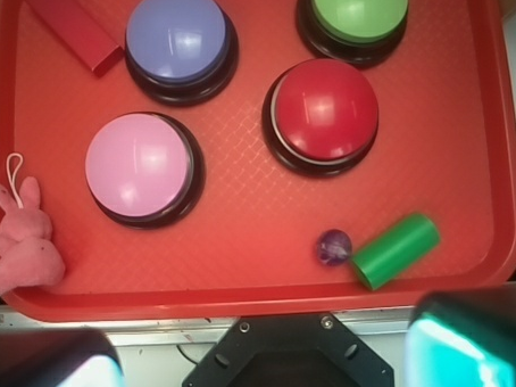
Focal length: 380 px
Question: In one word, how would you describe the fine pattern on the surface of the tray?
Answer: Crosshatched

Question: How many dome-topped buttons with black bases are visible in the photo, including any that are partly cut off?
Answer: There are four dome-topped buttons visible.

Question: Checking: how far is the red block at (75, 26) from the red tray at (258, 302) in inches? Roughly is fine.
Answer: Approximately 10 inches.

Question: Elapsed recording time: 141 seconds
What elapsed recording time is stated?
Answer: The stated elapsed recording time is 141 seconds.

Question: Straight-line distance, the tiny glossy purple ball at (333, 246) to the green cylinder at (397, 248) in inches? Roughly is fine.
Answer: Approximately 2 inches.

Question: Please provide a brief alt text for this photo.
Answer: Colourful push buttons, a plush toy and small objects rest on a red tray above a robotic gripper.

